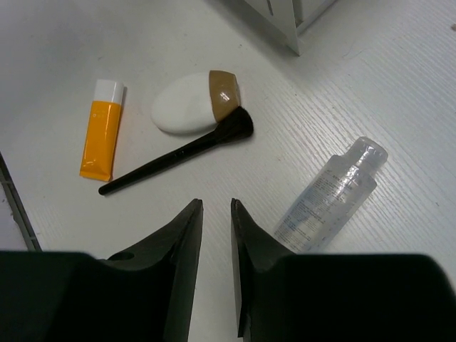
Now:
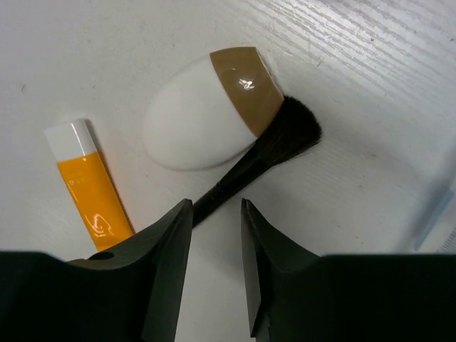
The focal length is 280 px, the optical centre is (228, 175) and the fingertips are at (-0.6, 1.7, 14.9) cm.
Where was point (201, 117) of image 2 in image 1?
[190, 101]
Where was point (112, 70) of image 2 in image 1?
[156, 66]
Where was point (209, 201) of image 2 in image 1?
[172, 155]
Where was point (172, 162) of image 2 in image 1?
[162, 124]
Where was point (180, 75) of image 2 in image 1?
[190, 76]
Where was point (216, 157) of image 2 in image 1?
[188, 129]
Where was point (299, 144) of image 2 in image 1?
[237, 133]
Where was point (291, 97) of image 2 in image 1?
[243, 108]
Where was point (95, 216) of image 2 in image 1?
[94, 144]
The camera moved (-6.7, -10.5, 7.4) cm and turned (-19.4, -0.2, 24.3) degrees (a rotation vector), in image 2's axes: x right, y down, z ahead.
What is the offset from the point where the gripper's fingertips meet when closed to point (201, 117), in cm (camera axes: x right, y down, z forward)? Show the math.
Same point in image 1: (190, 101)
Lens distortion: small
Without the rotation = (190, 101) rotated by (19.4, 0.2, -24.3) degrees = (132, 16)
Parallax in y = 16 − 117 = -101 px
Pixels from centre = 16 − 175 = -159 px
Depth = (focal length × move down − pixels from centre × move ahead) ÷ parallax = (280 × (-10.5) − (-159) × 7.4) ÷ (-101) = (-2940 − (-1176.6)) ÷ (-101) = -1763.4 ÷ (-101) = 17.5 cm
Right of the camera = (x − centre x) × depth ÷ focal length = (201 − 228) × 17.5 ÷ 280 = -1.7 cm
Down from the camera = (y − centre y) × depth ÷ focal length = (117 − 175) × 17.5 ÷ 280 = -3.6 cm
Offset = (right, down, depth) − fingertips = (-1.7, -3.6, 17.5) − (-0.6, 1.7, 14.9) = (-1.1, -5.3, 2.6) cm
Between the fingers? no
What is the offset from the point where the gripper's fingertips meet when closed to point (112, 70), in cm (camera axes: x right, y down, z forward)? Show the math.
Same point in image 1: (156, 66)
Lens distortion: small
Without the rotation = (156, 66) rotated by (19.4, 0.2, -24.3) degrees = (75, -10)
Parallax in y = -10 − 70 = -80 px
Pixels from centre = -10 − 175 = -185 px
Depth = (focal length × move down − pixels from centre × move ahead) ÷ parallax = (280 × (-10.5) − (-185) × 7.4) ÷ (-80) = (-2940 − (-1369)) ÷ (-80) = -1571 ÷ (-80) = 19.6 cm
Right of the camera = (x − centre x) × depth ÷ focal length = (112 − 228) × 19.6 ÷ 280 = -8.1 cm
Down from the camera = (y − centre y) × depth ÷ focal length = (70 − 175) × 19.6 ÷ 280 = -7.3 cm
Offset = (right, down, depth) − fingertips = (-8.1, -7.3, 19.6) − (-0.6, 1.7, 14.9) = (-7.5, -9.0, 4.7) cm
Between the fingers? no
